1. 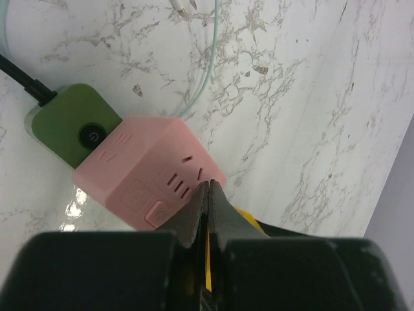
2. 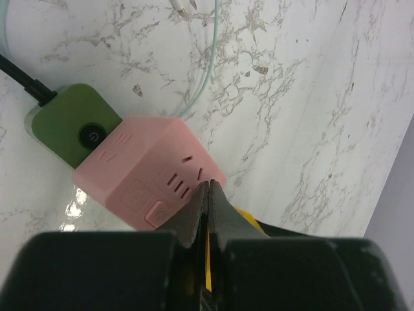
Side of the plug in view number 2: left.
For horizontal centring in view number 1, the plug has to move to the right.
